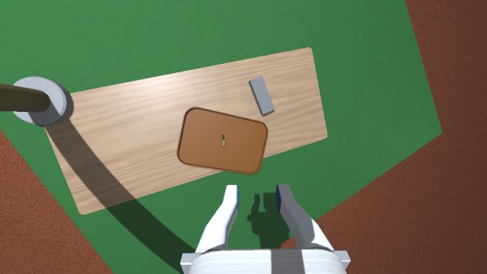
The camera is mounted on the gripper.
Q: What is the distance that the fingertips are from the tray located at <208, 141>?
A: ~0.295 metres
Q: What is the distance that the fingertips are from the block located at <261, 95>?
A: ~0.320 metres
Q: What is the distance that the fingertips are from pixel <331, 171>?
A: ~0.444 metres
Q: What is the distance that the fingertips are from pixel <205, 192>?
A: ~0.322 metres
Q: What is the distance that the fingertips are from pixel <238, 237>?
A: ~0.387 metres
